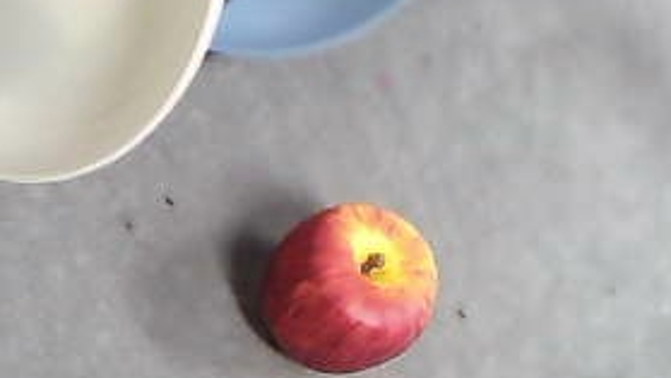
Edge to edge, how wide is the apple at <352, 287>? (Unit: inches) 3.0 inches.
